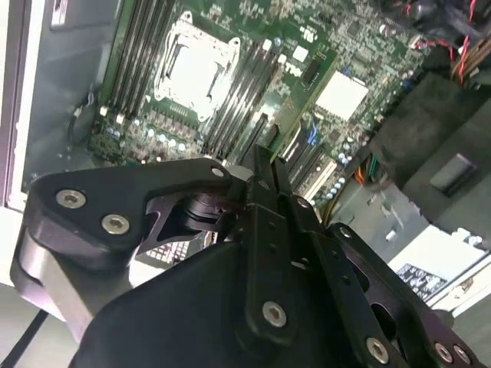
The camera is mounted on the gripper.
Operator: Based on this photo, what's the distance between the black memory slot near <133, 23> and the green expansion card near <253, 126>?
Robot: 17.1 cm
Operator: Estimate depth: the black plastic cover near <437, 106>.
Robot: 27.2 cm
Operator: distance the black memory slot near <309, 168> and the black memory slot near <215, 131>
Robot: 12.7 cm
